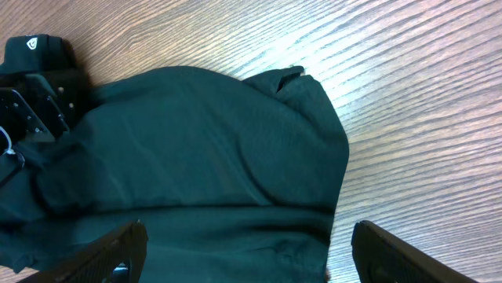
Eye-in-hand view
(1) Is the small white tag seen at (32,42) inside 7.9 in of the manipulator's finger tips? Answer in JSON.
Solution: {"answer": false}
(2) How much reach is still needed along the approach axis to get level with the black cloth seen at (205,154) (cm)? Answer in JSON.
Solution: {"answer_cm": 19.8}
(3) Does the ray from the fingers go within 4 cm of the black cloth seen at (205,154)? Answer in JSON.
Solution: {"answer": false}
